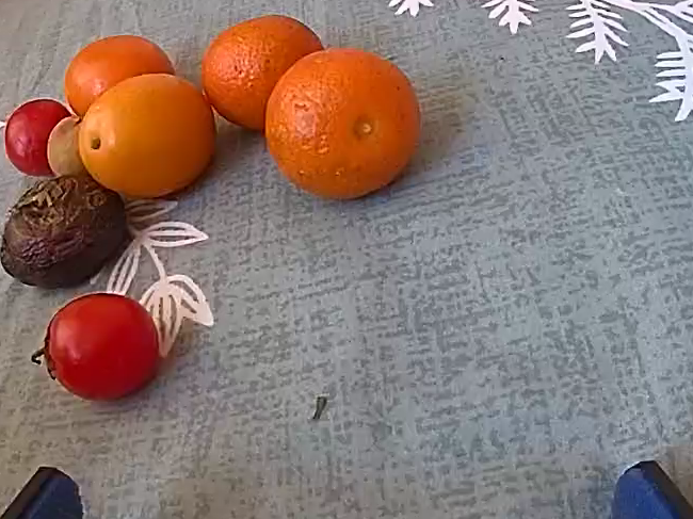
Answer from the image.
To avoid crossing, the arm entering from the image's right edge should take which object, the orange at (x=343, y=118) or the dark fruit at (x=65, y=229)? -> the orange
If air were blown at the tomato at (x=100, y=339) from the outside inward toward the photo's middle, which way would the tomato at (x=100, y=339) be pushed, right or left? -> right
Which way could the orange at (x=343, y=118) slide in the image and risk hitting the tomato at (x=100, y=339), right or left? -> left
